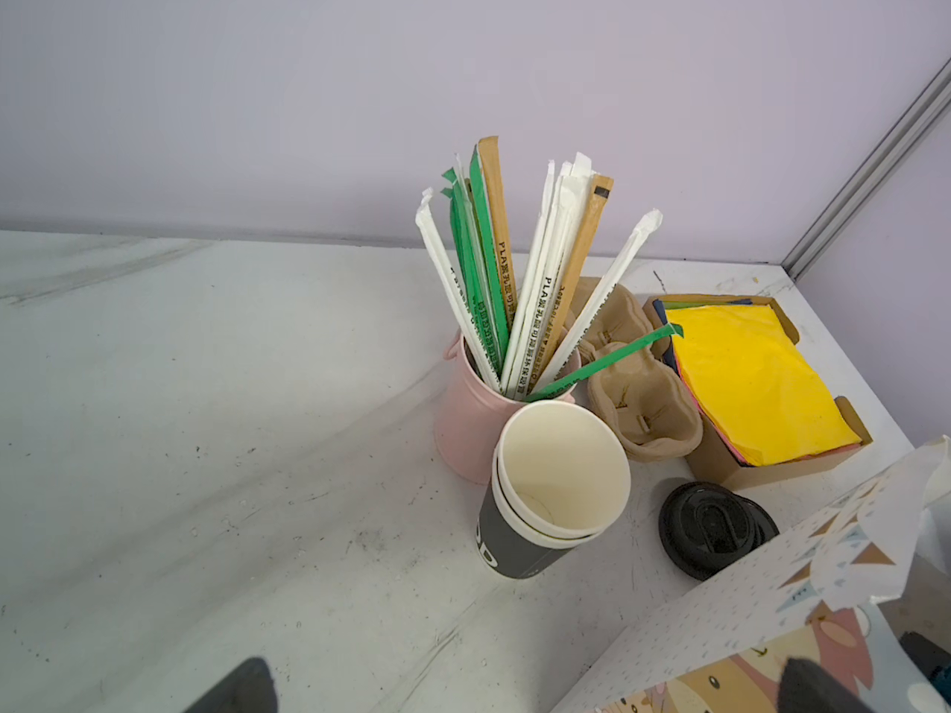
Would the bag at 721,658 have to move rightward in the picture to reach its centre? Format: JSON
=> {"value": "no"}
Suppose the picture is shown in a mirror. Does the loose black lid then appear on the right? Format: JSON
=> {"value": "no"}
